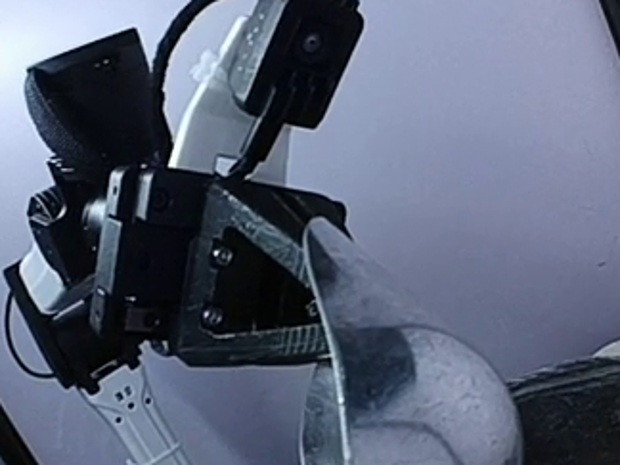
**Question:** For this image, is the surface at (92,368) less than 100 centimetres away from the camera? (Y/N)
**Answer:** Y

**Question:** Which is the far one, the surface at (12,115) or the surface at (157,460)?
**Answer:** the surface at (12,115)

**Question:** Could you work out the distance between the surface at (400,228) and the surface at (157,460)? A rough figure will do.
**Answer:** 42 centimetres

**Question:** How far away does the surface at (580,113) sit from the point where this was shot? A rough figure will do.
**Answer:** 85 centimetres

